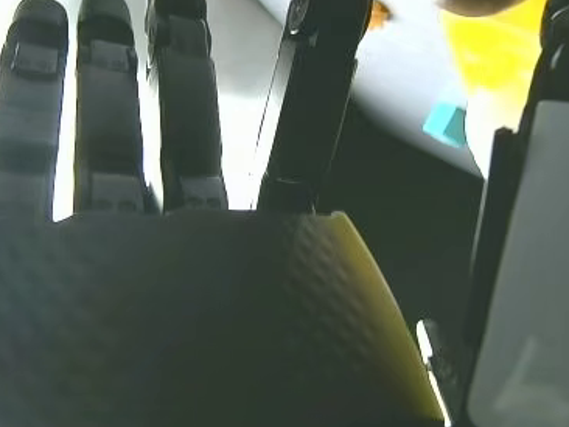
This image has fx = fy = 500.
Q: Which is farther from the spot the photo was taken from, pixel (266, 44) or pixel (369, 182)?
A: pixel (369, 182)
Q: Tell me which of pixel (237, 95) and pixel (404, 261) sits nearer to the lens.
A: pixel (237, 95)
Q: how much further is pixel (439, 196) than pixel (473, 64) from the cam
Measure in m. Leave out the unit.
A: 0.532
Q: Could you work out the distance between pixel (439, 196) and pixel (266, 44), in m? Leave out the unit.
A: 0.401
